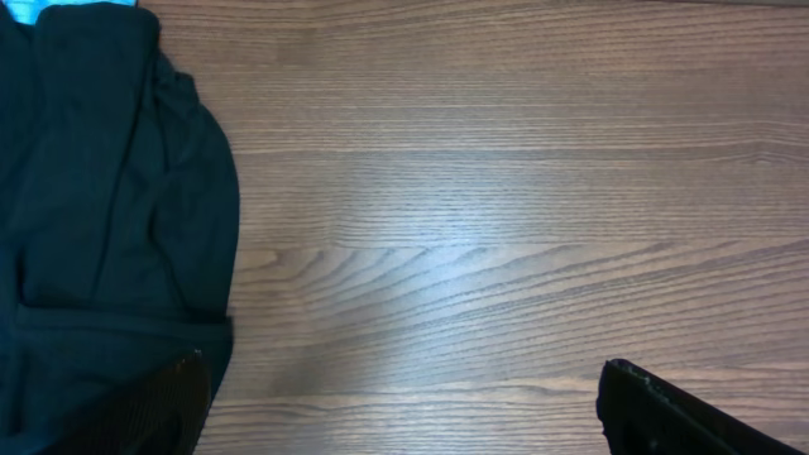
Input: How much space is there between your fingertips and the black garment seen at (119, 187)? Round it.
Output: 13 inches
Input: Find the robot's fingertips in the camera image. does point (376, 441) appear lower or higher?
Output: lower
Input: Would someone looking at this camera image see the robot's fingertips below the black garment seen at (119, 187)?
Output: yes
